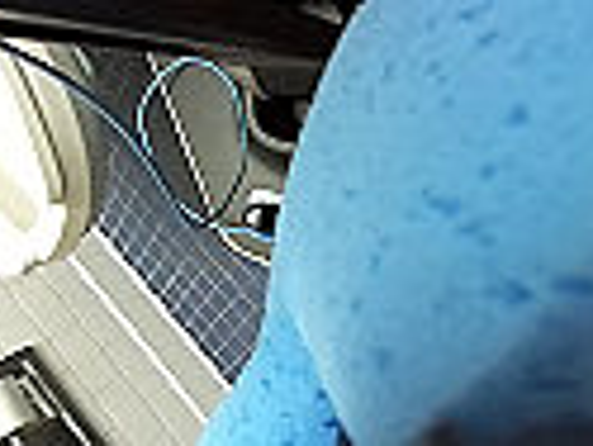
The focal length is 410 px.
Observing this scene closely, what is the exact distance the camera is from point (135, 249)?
1.138m

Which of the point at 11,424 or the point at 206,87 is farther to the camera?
the point at 11,424

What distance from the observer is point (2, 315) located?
100.7cm

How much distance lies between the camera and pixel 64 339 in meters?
1.030

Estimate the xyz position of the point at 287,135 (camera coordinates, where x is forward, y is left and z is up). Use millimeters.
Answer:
(448, 10, 94)

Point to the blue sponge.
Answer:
(524, 201)

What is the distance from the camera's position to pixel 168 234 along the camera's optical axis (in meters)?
1.061

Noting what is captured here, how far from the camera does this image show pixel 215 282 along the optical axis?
102.8 centimetres

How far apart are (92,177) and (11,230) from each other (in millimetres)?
191

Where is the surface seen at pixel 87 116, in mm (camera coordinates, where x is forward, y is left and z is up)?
(501, 246, 126)

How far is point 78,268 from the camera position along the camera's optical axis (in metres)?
1.126

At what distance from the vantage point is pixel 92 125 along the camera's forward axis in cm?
51.4

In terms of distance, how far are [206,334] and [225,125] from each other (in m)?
0.754

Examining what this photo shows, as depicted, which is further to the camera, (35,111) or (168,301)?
(168,301)

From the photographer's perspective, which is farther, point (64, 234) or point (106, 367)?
point (106, 367)

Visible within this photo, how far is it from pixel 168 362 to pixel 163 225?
13.99 inches

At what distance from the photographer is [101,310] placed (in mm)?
1101

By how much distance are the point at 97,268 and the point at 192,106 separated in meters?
0.794
